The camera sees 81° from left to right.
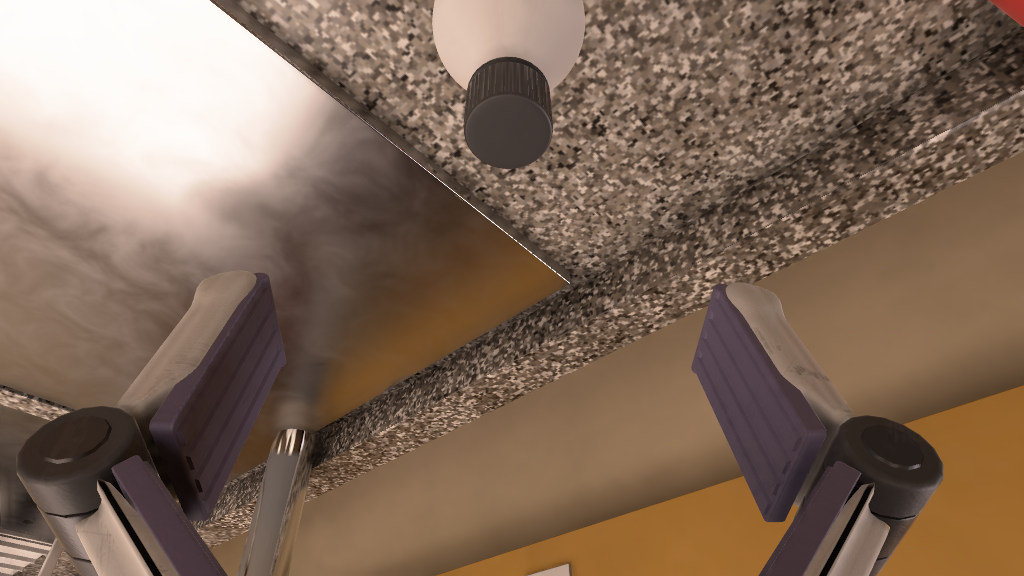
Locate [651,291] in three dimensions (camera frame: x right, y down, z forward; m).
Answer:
(0.126, 0.003, 0.538)

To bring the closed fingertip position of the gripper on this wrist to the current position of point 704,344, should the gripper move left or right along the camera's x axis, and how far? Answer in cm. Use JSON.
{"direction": "right", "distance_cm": 4.8}

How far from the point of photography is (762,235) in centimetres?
48.9

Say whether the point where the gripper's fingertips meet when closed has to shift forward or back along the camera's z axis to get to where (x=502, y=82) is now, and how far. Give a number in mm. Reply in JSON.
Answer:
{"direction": "forward", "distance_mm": 69}

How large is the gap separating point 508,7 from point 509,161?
0.205ft

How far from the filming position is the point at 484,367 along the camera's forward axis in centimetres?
64.4

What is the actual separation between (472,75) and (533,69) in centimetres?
2.3

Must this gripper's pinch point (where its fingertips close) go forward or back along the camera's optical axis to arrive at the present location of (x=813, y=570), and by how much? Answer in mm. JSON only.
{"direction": "back", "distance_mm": 60}

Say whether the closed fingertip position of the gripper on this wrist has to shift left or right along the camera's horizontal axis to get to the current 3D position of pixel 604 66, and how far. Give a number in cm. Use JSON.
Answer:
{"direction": "right", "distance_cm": 7.1}

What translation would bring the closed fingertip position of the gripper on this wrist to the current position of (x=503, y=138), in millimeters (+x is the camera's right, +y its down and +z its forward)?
(1, -61, 78)

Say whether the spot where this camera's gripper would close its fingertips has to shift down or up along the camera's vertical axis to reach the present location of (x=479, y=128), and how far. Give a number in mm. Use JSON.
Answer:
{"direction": "up", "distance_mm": 64}

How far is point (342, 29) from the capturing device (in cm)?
40.5

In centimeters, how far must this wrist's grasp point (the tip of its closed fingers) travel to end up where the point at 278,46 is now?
35.3

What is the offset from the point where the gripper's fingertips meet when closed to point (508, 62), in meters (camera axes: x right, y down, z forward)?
(0.003, -0.089, 0.079)

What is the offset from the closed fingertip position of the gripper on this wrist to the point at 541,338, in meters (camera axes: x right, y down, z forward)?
(0.034, 0.044, 0.467)

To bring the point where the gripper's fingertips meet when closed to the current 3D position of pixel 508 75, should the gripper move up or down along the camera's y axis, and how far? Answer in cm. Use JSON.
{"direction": "up", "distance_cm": 8.2}

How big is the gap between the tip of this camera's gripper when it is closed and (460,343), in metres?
0.519

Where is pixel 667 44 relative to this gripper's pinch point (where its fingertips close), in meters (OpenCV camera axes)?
(0.113, -0.178, 0.281)

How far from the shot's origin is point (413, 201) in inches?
19.67
